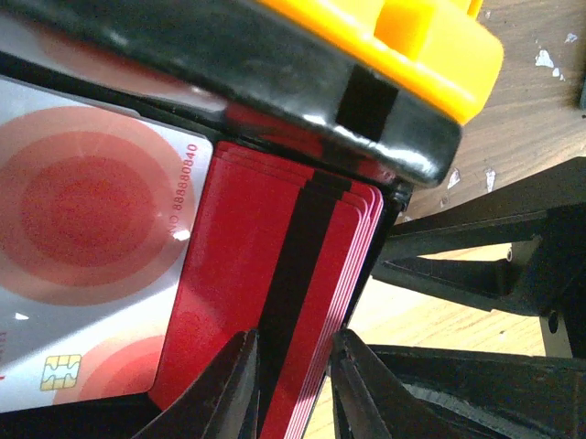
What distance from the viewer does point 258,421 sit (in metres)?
0.095

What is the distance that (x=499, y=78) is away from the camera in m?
0.155

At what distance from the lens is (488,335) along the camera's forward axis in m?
0.210

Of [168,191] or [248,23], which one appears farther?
[168,191]

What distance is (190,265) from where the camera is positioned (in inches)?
4.37

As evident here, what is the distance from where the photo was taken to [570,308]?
12.1 cm

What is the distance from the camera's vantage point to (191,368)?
11.0 cm

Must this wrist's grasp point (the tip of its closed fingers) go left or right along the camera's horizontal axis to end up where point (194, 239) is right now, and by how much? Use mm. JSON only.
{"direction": "left", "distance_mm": 31}

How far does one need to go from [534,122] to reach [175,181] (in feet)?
0.560

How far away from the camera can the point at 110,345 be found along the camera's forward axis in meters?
0.107

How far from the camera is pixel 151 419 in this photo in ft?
0.382

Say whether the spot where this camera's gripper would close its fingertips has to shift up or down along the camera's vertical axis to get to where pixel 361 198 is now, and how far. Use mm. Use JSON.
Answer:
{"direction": "up", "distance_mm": 40}

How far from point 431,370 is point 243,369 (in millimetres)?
45

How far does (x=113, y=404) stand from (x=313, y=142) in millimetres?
113

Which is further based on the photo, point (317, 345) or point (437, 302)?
point (437, 302)

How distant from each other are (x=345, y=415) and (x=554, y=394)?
0.043 meters

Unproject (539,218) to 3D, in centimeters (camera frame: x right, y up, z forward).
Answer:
(7.0, 0.1, 10.1)

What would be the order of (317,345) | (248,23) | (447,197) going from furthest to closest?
1. (447,197)
2. (317,345)
3. (248,23)

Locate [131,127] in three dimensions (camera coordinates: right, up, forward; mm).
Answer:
(-41, 25, 92)

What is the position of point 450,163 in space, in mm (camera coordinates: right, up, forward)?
(23, 9, 51)

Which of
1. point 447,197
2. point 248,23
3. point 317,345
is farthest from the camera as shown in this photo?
point 447,197

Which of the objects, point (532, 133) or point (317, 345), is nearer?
point (317, 345)

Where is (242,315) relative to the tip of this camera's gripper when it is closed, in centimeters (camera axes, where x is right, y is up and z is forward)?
(-1.4, 0.8, 0.4)

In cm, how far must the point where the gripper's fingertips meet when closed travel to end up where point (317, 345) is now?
1.1

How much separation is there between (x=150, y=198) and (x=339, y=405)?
7.3 cm

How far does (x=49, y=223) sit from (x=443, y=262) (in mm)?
129

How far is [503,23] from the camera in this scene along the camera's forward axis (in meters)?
0.147
